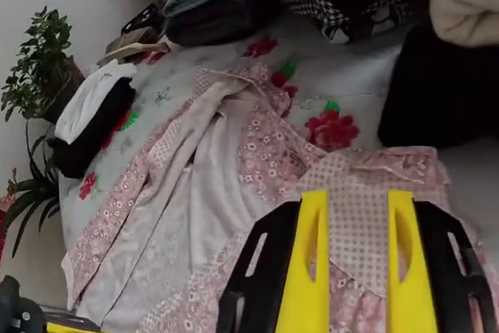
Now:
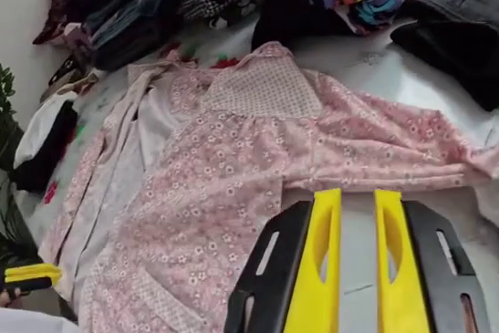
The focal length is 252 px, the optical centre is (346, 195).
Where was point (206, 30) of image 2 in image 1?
[316, 36]
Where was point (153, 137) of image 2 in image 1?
[208, 215]
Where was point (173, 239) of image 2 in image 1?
out of view
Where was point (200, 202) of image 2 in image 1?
out of view
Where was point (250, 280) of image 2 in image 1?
on the gripper
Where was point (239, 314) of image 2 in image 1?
on the gripper
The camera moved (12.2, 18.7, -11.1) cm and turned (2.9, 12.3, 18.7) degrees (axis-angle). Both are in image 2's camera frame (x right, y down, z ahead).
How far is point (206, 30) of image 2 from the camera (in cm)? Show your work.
In image 1: (316, 36)
Lens distortion: too large to triangulate
Depth by eye ≈ 47.6 cm
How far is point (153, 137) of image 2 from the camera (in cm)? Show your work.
In image 1: (208, 215)
Lens distortion: too large to triangulate
Depth by eye ≈ 33.9 cm
